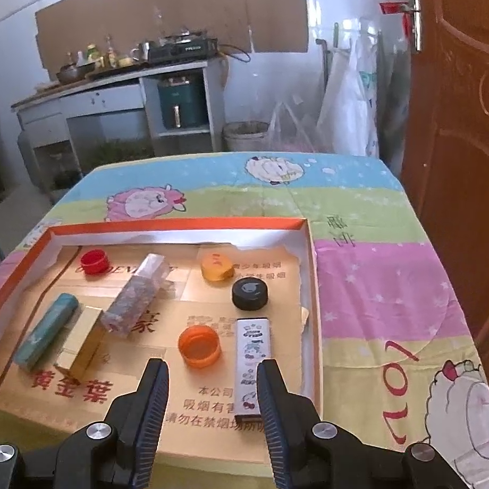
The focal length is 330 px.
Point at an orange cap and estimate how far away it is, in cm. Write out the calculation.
Location: (199, 345)
Edges: (178, 346), (220, 346)
Apparent span = 220 - 178 = 42 px
Physical span ≈ 3.0 cm
Depth = focal length · physical span / apparent span = 330 · 3.0 / 42 = 23.6 cm
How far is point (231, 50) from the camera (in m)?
1.557
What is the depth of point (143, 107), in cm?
146.3
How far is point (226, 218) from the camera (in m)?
0.320
